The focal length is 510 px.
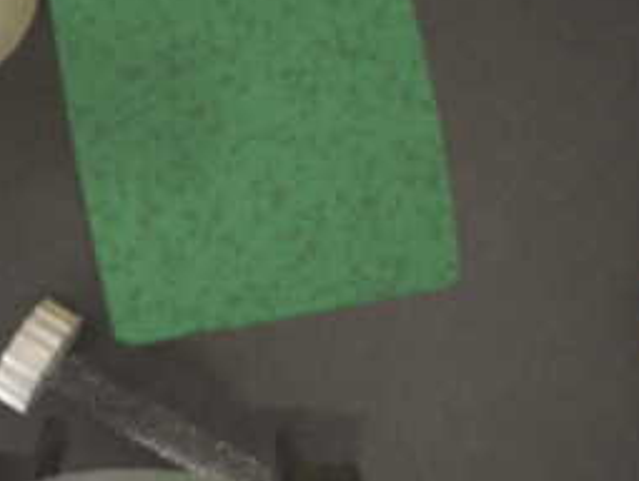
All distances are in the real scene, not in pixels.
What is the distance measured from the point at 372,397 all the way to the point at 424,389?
0.055 feet

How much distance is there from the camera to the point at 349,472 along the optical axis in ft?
0.366

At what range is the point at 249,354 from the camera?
0.137 m

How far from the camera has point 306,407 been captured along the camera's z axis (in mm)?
141

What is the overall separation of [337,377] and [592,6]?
15.1cm

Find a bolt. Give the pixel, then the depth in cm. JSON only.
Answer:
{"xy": [111, 402], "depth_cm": 11.3}

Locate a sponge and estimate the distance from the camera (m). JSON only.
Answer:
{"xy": [241, 78], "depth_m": 0.095}

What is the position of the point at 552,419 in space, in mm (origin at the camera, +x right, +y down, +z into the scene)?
(84, 58, 160)

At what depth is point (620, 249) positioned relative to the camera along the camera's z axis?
0.159m

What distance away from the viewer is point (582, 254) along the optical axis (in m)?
0.156

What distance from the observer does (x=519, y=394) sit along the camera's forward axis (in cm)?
15.6

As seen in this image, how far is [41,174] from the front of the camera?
0.121 m

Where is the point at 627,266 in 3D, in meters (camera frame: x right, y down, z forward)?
(0.110, 0.006, 0.161)

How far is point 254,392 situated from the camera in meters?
0.138

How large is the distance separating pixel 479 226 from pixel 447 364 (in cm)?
4.1
